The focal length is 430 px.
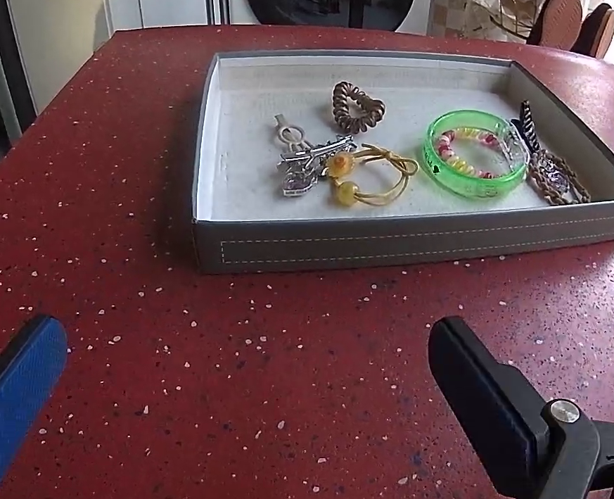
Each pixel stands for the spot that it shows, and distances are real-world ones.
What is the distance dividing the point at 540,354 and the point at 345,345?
0.329 ft

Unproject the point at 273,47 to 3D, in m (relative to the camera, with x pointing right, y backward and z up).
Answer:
(-0.032, -0.438, 0.220)

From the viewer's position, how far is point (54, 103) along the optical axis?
341 millimetres

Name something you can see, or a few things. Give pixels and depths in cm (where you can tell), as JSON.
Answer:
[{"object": "red table", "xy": [241, 415], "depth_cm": 16.9}, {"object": "green bangle", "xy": [477, 153]}, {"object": "brown braided bracelet", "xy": [558, 179]}, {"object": "yellow hair tie", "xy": [371, 172]}, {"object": "grey tray", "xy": [410, 243], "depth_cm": 21.5}, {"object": "silver clip", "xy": [301, 165], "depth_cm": 26.4}]

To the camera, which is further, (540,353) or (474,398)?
(540,353)

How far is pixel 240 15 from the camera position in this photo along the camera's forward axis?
43.01 inches

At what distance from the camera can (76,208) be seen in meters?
0.247

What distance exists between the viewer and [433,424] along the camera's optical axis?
0.169 meters

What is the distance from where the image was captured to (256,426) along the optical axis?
166mm

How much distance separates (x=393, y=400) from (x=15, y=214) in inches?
9.88

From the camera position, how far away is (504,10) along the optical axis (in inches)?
34.62

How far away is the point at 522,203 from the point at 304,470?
21.3 centimetres

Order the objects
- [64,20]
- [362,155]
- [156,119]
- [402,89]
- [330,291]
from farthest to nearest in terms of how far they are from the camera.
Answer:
[64,20] → [402,89] → [156,119] → [362,155] → [330,291]

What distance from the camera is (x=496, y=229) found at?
0.216 meters

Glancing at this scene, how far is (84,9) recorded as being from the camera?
77.0 cm

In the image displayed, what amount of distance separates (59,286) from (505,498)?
237mm

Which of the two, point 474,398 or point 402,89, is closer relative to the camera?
point 474,398

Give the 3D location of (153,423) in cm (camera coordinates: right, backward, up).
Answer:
(-6.0, -16.2, -7.4)
